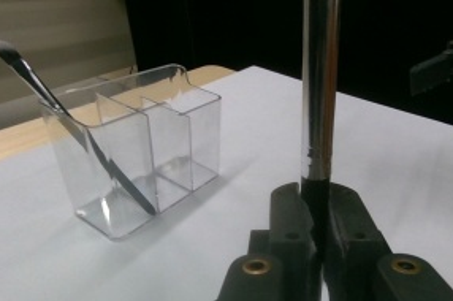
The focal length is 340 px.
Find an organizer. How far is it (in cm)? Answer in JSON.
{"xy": [137, 143], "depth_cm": 24.3}
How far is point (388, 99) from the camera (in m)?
1.017
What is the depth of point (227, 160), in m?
0.381
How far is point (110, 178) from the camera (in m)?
0.238
